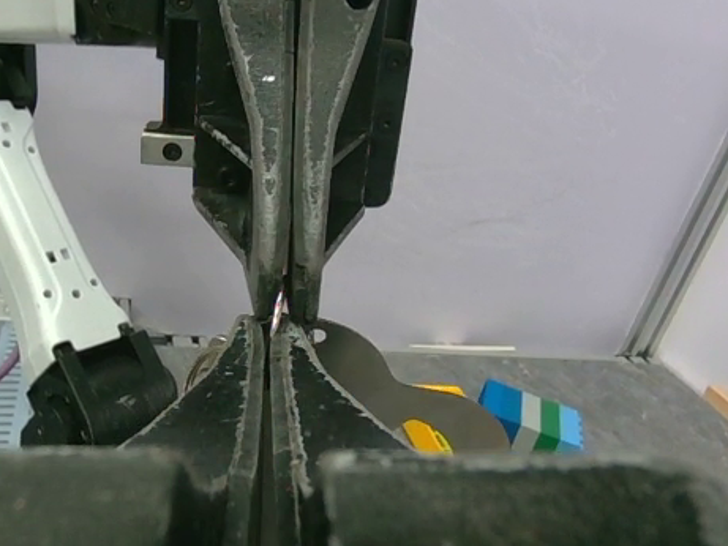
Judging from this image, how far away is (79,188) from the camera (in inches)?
26.35

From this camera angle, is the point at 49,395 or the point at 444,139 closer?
the point at 49,395

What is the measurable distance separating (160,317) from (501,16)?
0.498 m

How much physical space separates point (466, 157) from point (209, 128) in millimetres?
643

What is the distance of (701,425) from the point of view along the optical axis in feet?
2.780

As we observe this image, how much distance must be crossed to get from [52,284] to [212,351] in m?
0.324

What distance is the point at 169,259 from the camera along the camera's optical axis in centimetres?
74.0

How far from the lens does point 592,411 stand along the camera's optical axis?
810 mm

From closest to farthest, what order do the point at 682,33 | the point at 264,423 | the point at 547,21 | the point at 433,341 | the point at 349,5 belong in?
the point at 264,423, the point at 349,5, the point at 547,21, the point at 682,33, the point at 433,341

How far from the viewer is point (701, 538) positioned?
3.4 cm

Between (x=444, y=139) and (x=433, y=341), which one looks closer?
(x=444, y=139)

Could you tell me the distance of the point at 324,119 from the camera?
14.9cm

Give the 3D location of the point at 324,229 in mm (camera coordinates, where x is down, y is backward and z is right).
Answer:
(-9, -142, -8)

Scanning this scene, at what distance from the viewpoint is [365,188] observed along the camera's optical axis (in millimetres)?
207

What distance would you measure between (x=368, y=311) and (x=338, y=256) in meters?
0.091

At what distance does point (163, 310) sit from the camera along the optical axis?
2.513 ft

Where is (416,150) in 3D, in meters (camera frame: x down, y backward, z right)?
(-0.138, -0.778, 0.056)
